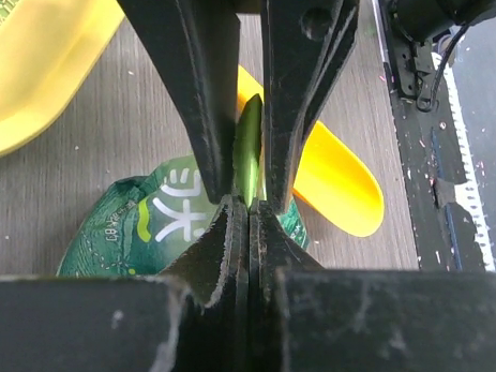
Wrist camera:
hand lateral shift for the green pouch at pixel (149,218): 4.1 cm to the left
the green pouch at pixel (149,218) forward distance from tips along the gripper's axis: 1.0 cm
